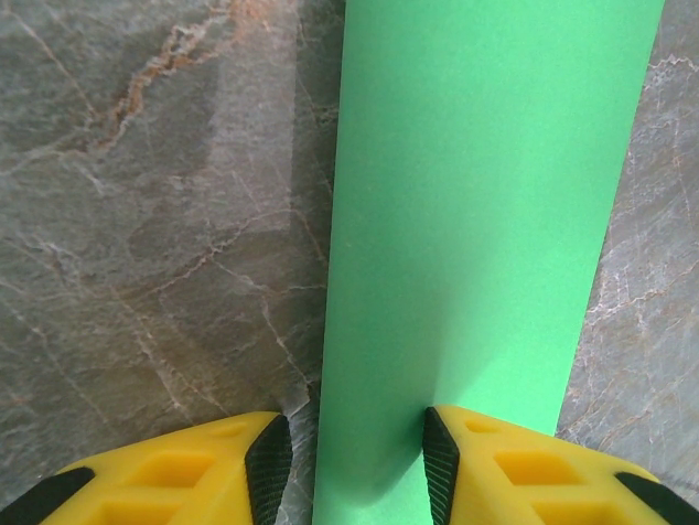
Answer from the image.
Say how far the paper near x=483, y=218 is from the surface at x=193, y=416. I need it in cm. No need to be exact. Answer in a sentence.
It comes to 7 centimetres.
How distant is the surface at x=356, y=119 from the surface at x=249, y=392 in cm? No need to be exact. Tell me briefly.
Around 6 centimetres, point to point.
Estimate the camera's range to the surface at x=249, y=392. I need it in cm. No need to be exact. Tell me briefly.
9 centimetres, roughly.
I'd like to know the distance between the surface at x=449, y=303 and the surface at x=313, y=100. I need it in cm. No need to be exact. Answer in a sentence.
It comes to 5 centimetres.
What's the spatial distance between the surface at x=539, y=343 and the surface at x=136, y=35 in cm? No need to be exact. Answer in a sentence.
It's about 11 centimetres.
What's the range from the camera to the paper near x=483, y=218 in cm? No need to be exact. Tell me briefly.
9 centimetres or so.
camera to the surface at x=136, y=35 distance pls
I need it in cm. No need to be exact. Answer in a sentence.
It's 6 centimetres away.
